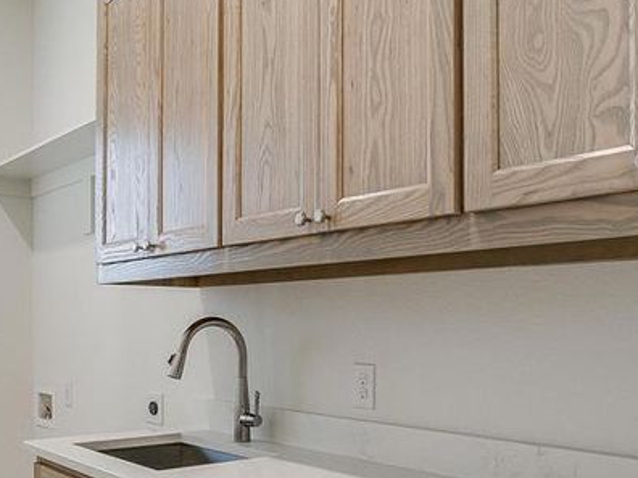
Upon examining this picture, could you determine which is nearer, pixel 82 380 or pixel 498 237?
pixel 498 237

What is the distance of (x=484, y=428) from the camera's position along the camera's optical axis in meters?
1.65

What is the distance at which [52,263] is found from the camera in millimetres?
3581

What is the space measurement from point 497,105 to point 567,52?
0.45 feet

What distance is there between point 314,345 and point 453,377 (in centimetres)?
49

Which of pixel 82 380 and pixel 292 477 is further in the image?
pixel 82 380

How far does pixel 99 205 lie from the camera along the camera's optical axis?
7.87ft

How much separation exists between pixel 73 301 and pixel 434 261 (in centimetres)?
223

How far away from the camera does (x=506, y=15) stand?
1318 mm

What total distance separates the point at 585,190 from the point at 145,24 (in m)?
1.49

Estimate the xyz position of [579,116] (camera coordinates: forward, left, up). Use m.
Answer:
(1.21, -0.39, 0.18)

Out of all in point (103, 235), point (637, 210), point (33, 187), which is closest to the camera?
point (637, 210)

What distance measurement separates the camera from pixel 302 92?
169 centimetres

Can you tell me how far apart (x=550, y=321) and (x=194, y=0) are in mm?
1228

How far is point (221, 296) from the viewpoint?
2.44 meters

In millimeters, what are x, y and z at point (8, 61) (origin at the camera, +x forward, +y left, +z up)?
(3770, 1591, 898)

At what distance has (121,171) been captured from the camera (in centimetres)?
229

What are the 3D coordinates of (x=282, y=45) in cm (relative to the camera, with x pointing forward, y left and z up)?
(175, 9, 44)

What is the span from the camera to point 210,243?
189cm

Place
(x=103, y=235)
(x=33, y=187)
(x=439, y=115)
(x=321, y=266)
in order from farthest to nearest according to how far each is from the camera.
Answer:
(x=33, y=187) > (x=103, y=235) > (x=321, y=266) > (x=439, y=115)

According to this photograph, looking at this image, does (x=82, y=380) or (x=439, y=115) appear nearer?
(x=439, y=115)

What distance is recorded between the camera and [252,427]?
2.17 metres

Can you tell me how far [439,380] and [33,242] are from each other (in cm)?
270
